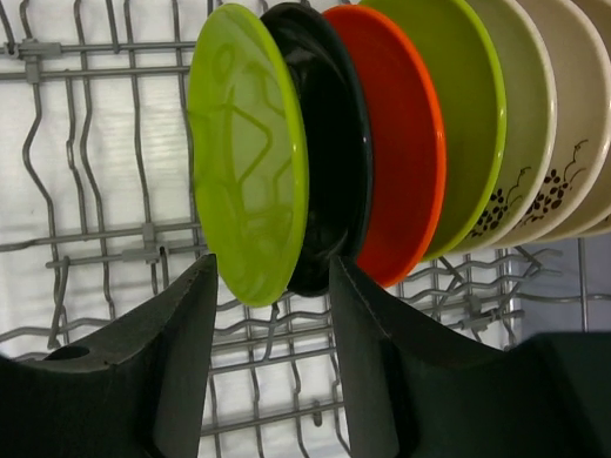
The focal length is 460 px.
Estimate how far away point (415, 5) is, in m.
0.223
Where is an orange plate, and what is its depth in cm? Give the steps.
Pixel: (398, 89)
Opposite edges: (376, 10), (410, 270)
Size in the image = √((410 - 376)² + (270 - 10)²) = 262 px
Physical size ≈ 11.7 cm
Distance = focal length · physical size / size in the image = 460 · 11.7 / 262 = 20.5 cm
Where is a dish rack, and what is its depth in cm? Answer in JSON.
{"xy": [52, 28], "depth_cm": 27.8}
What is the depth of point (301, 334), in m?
0.320
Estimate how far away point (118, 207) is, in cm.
29.2
